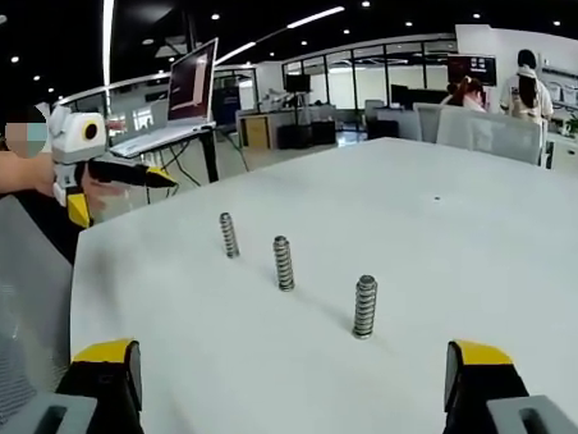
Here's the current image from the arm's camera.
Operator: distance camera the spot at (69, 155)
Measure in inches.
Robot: 10 inches
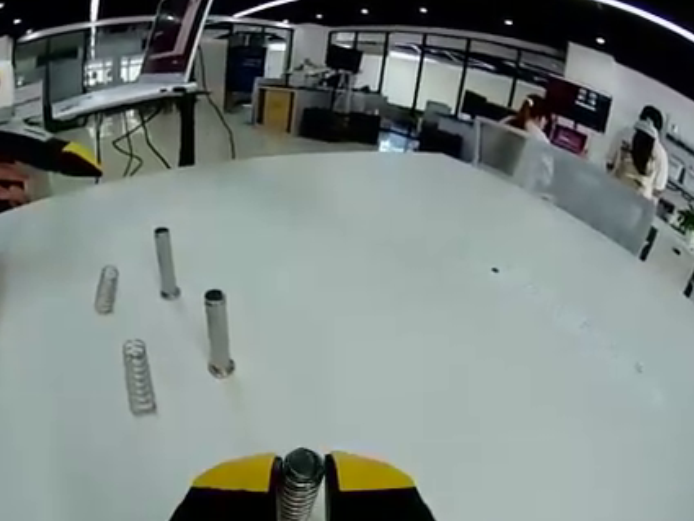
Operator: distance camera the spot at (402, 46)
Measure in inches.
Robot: 201 inches
